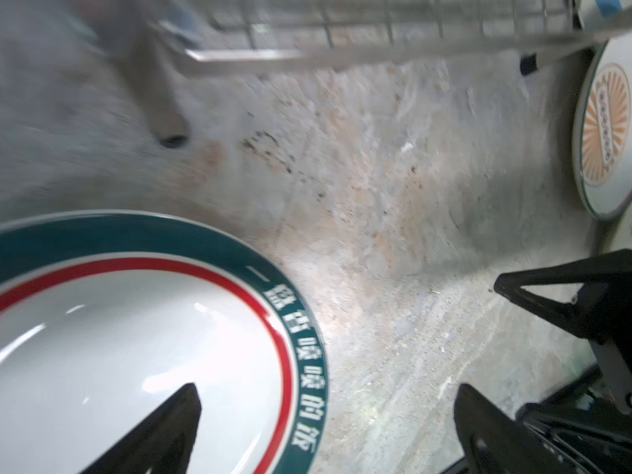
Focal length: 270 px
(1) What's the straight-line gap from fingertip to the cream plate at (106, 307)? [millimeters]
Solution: 114 mm
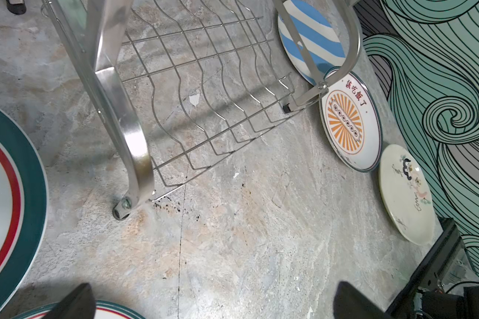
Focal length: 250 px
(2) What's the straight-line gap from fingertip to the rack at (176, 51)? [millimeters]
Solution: 314 mm
